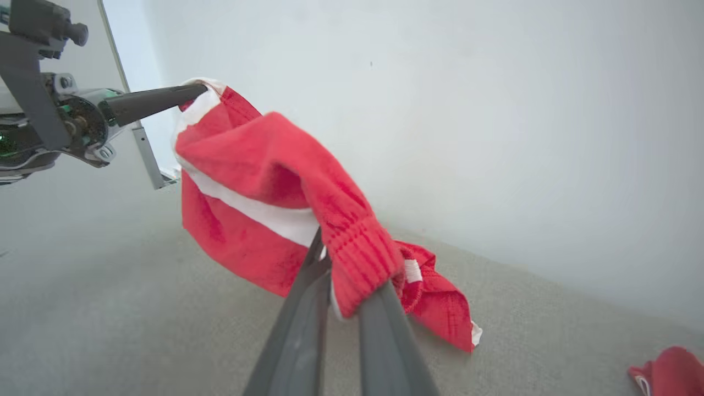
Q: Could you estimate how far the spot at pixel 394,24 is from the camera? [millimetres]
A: about 487 mm
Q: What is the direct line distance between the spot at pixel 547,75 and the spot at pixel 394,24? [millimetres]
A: about 276 mm
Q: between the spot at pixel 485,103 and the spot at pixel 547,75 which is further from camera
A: the spot at pixel 485,103
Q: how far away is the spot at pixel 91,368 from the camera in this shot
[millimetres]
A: about 253 mm
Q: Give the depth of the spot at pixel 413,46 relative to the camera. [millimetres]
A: about 481 mm
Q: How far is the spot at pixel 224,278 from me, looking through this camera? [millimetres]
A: about 348 mm
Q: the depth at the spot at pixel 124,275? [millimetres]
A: about 368 mm
